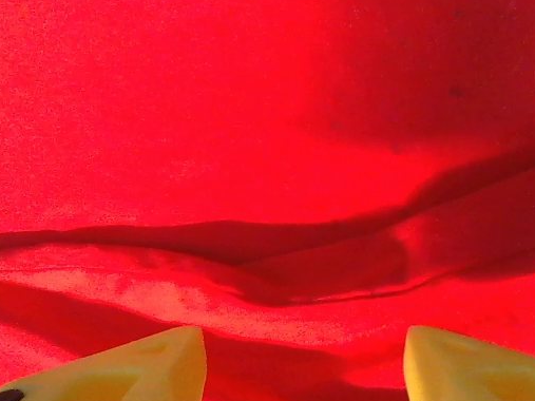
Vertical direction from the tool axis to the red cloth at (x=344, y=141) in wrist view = Up.
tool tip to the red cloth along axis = 6.5 cm.
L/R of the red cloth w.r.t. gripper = Right.
